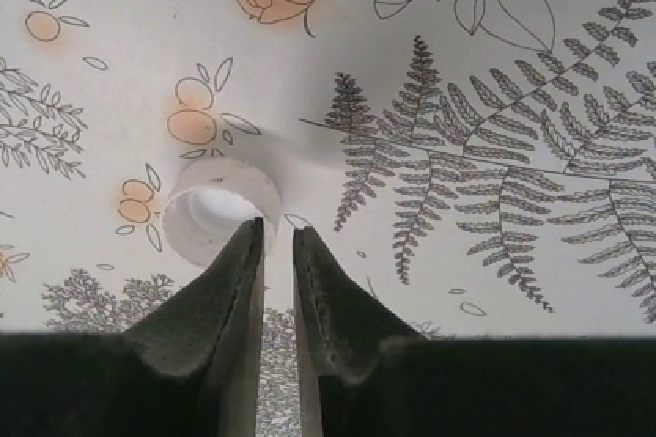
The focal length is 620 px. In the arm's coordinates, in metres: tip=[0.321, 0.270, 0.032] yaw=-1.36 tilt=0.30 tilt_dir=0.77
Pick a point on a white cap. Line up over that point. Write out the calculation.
White cap: at (206, 217)
Going straight down, the gripper lands at: (290, 183)
Gap right in the image ≈ -0.025 m
Gap up in the image ≈ -0.014 m
Image right, in the arm's axes = (cos(yaw), sin(yaw)) = (cos(-1.36), sin(-1.36)) = (0.209, -0.978)
Image up, in the arm's axes = (-sin(yaw), cos(yaw)) = (0.978, 0.209)
Move = gap right × image right + gap up × image up = -0.025 × (0.209, -0.978) + (-0.014) × (0.978, 0.209) = (-0.019, 0.022) m
Target = tip + move = (0.321, 0.270) + (-0.019, 0.022) = (0.302, 0.292) m
Length of the move = √((-0.019)² + 0.022²) = 0.029 m
Lined up already (within 0.02 m)? 0.029 ≥ 0.02, so no
